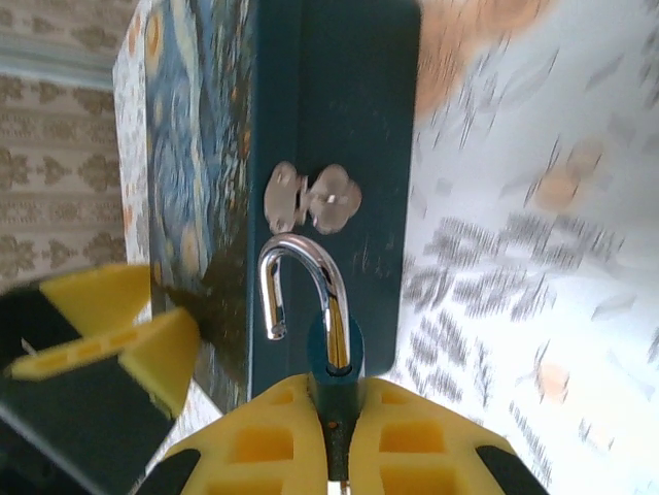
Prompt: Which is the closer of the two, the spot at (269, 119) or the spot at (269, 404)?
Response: The spot at (269, 404).

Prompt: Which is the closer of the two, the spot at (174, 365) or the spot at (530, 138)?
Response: The spot at (530, 138).

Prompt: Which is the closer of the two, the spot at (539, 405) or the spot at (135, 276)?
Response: The spot at (539, 405).

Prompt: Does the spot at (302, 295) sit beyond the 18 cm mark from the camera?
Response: No.

